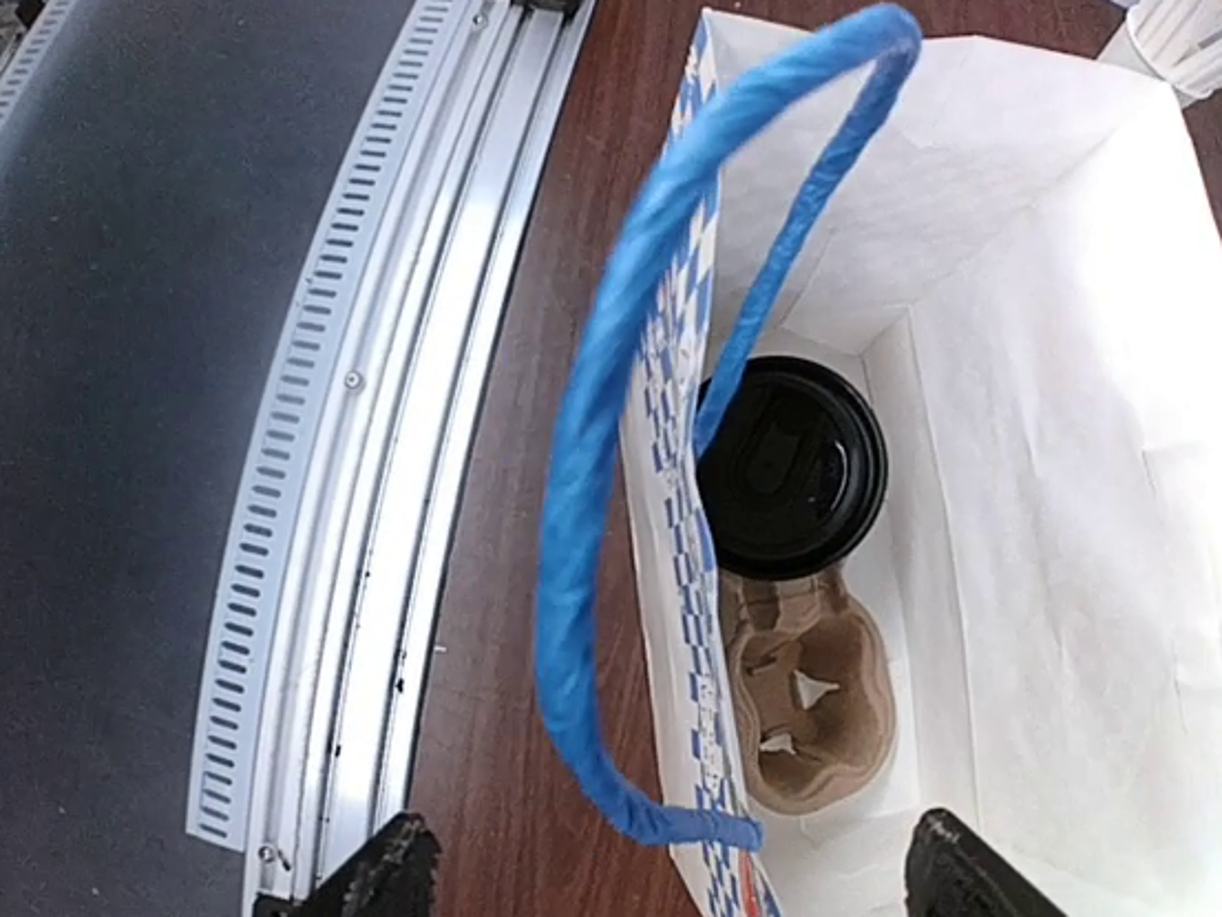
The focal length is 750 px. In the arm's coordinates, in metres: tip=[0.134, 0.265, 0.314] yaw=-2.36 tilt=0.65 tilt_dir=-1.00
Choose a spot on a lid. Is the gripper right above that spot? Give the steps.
Lid: pixel (794, 462)
Going straight down, the gripper lands at: (583, 687)
Error right in the image: about 0.074 m
Error up in the image: about 0.091 m
Image right, in the arm's axes = (cos(yaw), sin(yaw)) = (cos(-2.36), sin(-2.36)) = (-0.710, -0.704)
Image up, in the arm's axes = (-sin(yaw), cos(yaw)) = (0.704, -0.710)
Move = error right * image right + error up * image up = 0.074 * (-0.710, -0.704) + 0.091 * (0.704, -0.710) = (0.012, -0.117) m
Target = tip + move = (0.134, 0.265) + (0.012, -0.117) = (0.146, 0.148) m
Length of the move = sqrt(0.012^2 + (-0.117)^2) = 0.118 m
Lined up (within 0.02 m)? 0.118 >= 0.02, so no
